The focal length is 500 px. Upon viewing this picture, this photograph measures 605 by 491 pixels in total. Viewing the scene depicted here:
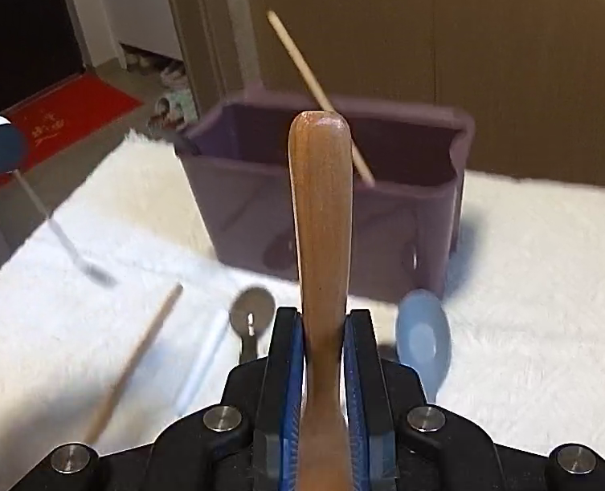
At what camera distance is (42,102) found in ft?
6.765

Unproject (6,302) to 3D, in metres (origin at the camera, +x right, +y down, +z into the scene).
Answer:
(-0.267, 0.057, 0.388)

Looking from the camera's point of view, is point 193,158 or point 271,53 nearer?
point 193,158

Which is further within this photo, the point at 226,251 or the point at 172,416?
the point at 226,251

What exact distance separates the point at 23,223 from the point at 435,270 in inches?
56.55

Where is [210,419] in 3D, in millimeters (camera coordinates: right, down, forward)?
(-16, 31, 83)

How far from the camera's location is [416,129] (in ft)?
1.045

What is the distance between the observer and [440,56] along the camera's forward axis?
78.3cm

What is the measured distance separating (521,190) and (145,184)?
36.4 centimetres

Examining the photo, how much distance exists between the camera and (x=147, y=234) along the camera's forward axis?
43.0 cm

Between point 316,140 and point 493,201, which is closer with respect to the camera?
point 316,140

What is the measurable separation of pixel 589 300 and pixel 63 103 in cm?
224.8

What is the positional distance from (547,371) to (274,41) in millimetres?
1002

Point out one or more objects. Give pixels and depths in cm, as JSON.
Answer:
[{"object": "pale blue spoon", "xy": [423, 335], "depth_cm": 29.9}, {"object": "wooden-handled utensil", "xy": [319, 209], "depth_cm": 10.5}, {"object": "loose chopstick", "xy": [134, 359], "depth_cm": 33.2}, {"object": "white cloth", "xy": [558, 290], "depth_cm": 32.1}, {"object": "metal spoon", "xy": [250, 314], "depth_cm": 35.0}]

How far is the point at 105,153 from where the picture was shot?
1604mm

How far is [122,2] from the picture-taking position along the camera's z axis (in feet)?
6.144

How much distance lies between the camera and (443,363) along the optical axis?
29.1 centimetres

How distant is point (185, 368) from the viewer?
323 mm
